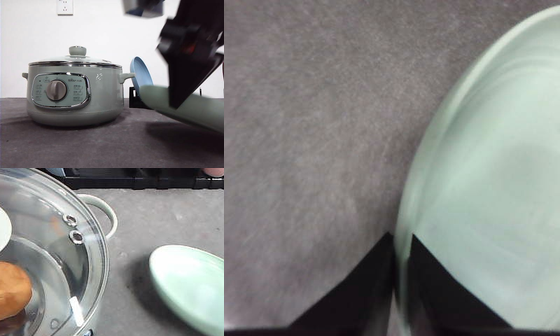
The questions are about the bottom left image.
Between pixel (121,263) and pixel (38,318), the nearer to the camera turns out to be pixel (38,318).
The actual distance between pixel (150,240) and pixel (52,215) is close to 8.3 inches.
The estimated depth of pixel (186,213) from the camera is 25.3 inches.
Pixel (121,263) and pixel (186,213) sit about 7.1 inches from each other.
Given pixel (150,240) and pixel (52,215), the farther one from the lens is pixel (150,240).
The distance between the camera and pixel (53,185) comes out to 16.1 inches.
